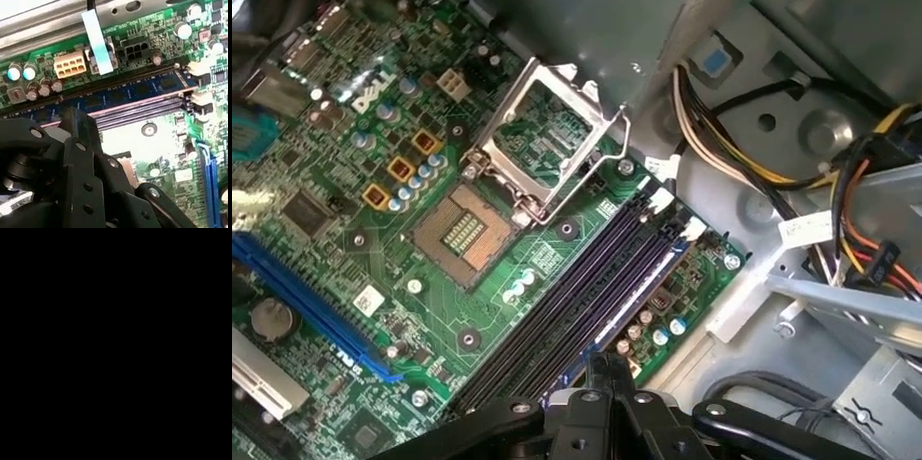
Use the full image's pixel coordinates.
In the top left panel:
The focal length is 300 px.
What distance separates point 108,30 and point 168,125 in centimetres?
8.3

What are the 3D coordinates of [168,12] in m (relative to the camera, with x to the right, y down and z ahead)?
(0.031, -0.060, 0.187)

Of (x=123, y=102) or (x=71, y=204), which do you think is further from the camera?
(x=123, y=102)

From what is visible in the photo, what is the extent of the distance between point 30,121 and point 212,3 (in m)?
0.13

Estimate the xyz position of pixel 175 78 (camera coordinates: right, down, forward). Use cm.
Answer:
(3.5, -2.0, 18.4)

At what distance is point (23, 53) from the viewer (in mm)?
190

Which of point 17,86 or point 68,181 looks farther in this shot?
point 17,86

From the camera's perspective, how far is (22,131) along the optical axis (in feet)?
0.35

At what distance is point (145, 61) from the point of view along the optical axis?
7.87 inches

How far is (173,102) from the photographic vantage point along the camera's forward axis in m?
0.21

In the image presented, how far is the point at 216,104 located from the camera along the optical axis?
0.22m

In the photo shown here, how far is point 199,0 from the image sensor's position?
7.36 inches

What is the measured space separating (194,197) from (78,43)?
0.17 meters

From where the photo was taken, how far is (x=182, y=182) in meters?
0.26

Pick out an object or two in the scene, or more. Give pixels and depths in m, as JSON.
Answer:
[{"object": "ram", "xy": [130, 93], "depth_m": 0.181}]

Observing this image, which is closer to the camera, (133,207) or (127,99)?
(133,207)

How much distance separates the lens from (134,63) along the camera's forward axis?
199 mm

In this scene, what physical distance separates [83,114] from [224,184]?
0.16 m
